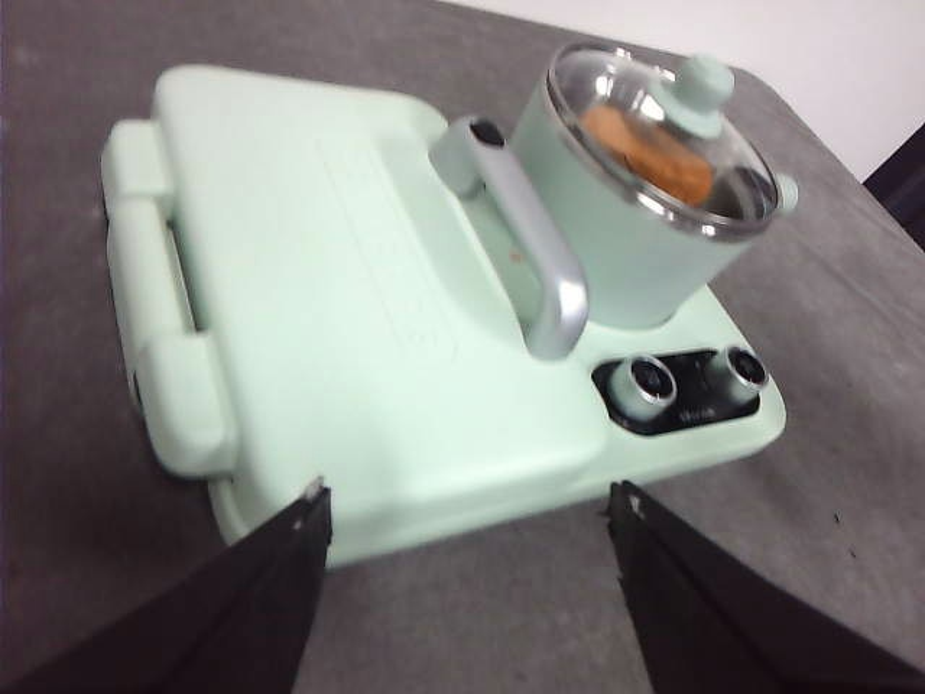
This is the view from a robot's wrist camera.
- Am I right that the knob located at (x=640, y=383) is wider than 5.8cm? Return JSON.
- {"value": false}
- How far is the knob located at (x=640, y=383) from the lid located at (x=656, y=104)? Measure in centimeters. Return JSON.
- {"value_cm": 15.4}
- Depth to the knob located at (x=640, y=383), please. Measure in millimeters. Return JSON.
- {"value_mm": 349}
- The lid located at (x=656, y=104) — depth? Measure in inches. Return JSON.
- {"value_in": 14.3}
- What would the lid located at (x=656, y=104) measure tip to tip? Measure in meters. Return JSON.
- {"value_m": 0.150}
